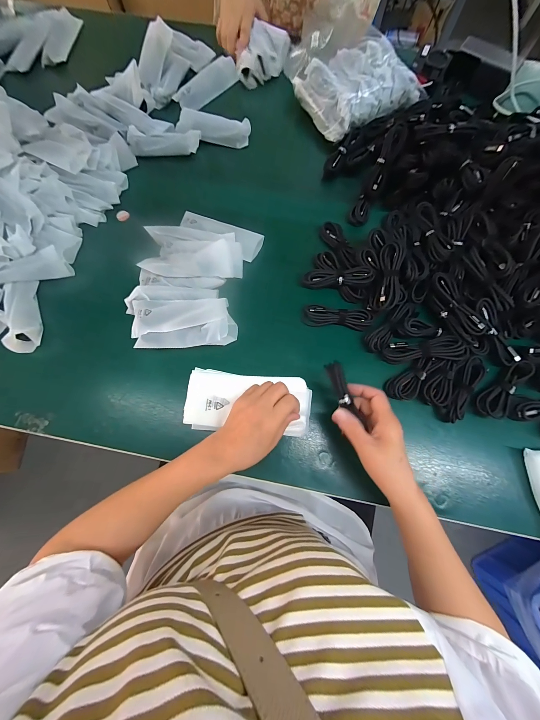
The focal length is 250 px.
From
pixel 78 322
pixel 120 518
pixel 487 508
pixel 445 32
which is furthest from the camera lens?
pixel 445 32

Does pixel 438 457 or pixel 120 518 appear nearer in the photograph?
pixel 120 518

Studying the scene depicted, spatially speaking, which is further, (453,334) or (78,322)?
(78,322)

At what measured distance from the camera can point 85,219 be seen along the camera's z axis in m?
0.47

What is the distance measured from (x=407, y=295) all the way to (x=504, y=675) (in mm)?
436

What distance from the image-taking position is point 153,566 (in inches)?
13.78

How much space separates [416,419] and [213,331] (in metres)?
0.35

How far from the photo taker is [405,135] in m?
0.44

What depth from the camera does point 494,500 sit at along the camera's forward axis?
36.3 cm

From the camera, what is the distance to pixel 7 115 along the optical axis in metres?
0.39

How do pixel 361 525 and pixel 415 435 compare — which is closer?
pixel 415 435

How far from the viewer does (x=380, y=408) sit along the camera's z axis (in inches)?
12.39

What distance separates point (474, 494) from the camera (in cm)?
36.5

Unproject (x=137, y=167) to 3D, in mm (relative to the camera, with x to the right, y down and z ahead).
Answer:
(-274, -399, 527)

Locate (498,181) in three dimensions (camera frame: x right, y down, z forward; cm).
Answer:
(35.9, -28.0, 39.8)

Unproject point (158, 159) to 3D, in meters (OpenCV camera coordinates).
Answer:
(-0.235, -0.423, 0.536)

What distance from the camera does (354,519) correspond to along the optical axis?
42.6cm

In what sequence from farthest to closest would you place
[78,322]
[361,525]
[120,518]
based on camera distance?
1. [78,322]
2. [361,525]
3. [120,518]

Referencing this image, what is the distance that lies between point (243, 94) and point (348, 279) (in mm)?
536

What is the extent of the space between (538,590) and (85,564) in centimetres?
121.4

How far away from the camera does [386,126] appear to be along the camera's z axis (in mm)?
481

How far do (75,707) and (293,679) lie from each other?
13.3 centimetres

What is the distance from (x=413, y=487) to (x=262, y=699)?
0.729 feet
